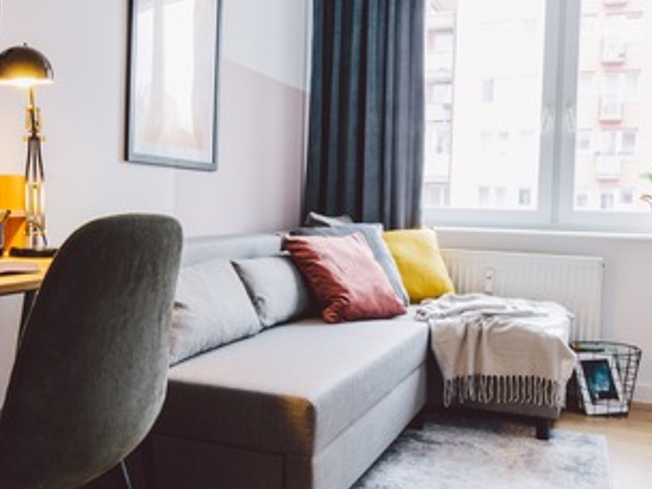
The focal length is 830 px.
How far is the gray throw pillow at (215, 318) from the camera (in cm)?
265.8
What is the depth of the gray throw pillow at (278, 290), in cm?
317.8
